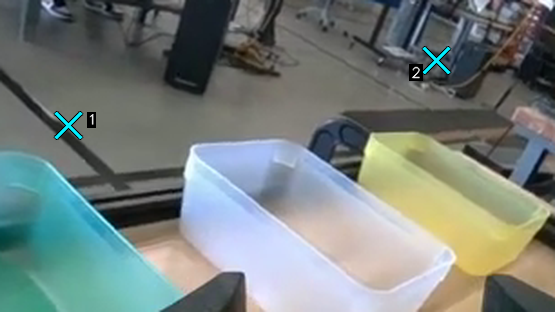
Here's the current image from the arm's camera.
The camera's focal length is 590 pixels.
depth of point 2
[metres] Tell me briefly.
Around 5.58 meters.
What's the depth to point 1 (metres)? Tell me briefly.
About 2.62 meters.
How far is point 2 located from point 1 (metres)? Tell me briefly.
Around 3.89 meters.
